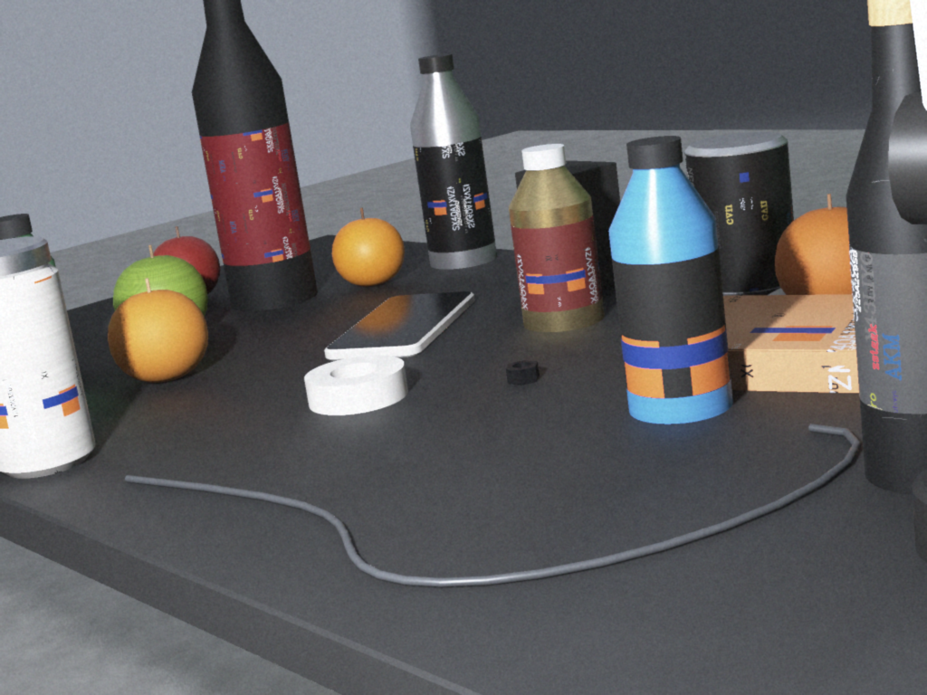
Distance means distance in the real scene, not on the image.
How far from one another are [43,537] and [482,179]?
23.01 inches

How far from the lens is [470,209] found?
4.190ft

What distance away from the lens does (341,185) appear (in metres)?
6.241

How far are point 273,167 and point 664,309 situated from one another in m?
0.506

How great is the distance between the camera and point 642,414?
828mm

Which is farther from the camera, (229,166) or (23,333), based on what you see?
(229,166)

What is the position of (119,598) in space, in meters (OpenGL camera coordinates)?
(-0.541, -0.396, -2.297)

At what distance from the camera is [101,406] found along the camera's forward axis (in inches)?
39.94

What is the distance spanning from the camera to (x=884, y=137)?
646mm

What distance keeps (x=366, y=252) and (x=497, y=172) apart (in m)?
4.797

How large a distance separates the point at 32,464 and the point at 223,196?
0.399 m

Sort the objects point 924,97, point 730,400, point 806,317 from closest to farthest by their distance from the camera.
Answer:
point 924,97
point 730,400
point 806,317

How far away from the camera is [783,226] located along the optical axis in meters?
1.050

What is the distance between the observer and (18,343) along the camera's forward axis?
85.5cm

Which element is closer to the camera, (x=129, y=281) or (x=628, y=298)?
(x=628, y=298)

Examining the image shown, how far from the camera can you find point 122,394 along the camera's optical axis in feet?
3.409

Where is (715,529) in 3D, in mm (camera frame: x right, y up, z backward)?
(115, -83, -663)
